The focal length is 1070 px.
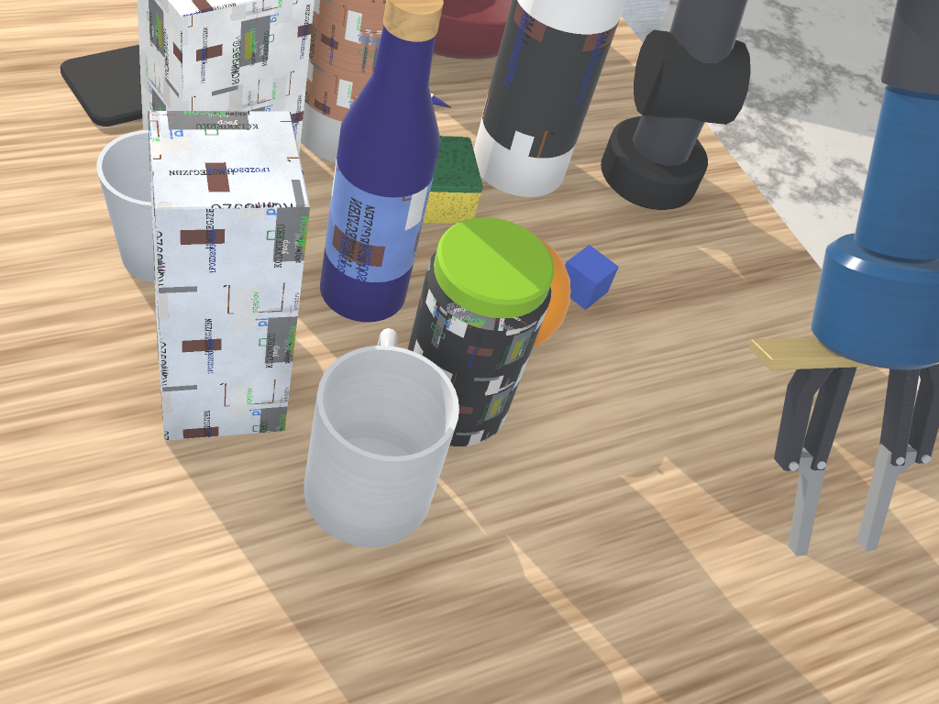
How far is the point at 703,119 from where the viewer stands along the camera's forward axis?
803 mm

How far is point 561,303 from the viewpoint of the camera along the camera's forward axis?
0.690 m

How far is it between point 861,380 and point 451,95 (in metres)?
0.401

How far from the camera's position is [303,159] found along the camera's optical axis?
2.659 feet

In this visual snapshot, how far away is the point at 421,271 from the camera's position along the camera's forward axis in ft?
2.496

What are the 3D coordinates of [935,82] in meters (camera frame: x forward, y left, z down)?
(0.452, -0.197, -0.114)

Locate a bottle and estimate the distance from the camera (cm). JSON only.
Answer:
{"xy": [384, 170], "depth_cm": 61.8}

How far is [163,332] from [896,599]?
1.537 feet

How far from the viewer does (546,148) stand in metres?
0.797

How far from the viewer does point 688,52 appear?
2.527 feet

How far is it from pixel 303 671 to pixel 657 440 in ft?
0.916

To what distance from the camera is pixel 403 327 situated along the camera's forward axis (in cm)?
72.5

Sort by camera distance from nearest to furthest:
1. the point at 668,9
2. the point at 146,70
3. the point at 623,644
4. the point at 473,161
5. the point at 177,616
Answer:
the point at 177,616, the point at 623,644, the point at 146,70, the point at 473,161, the point at 668,9

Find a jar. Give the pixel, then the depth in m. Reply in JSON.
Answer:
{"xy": [482, 317], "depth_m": 0.577}

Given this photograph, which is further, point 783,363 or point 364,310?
point 364,310

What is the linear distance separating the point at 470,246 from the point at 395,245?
3.72 inches

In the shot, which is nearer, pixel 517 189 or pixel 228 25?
pixel 228 25

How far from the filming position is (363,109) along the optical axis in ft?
1.993

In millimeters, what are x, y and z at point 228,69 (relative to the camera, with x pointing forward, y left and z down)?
(701, 158, -186)
